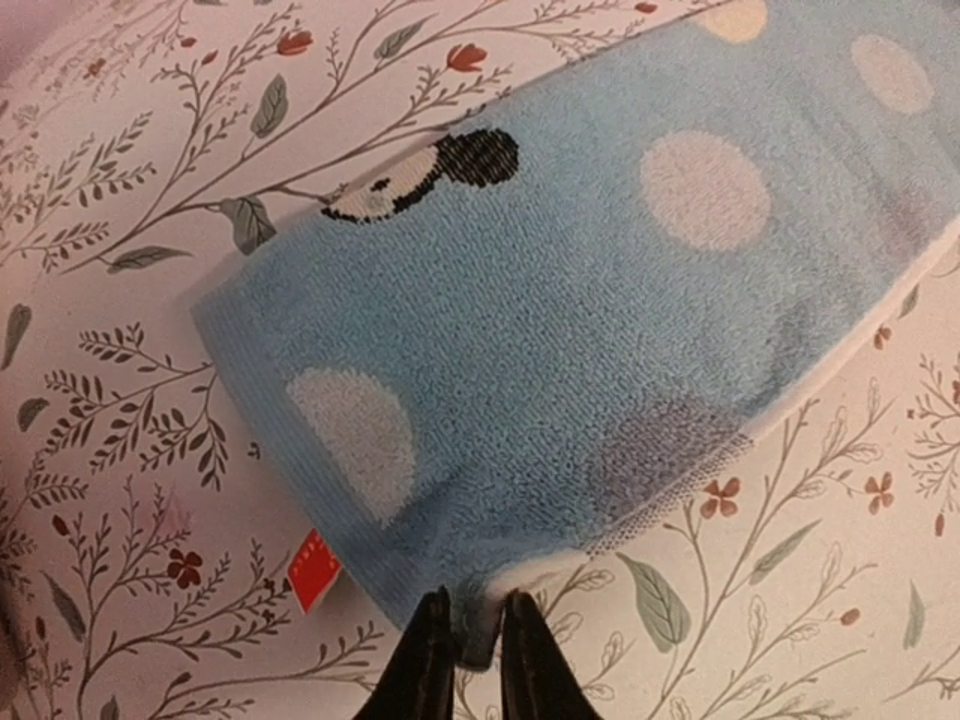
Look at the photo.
- Is the small red tag near (311, 569) left or right of the gripper, and by how much? Measure in cm.
= 4.8 left
- tcp to the small red tag near (311, 569) along the approach axis, how far
Measure in cm. Just the number.
= 3.3
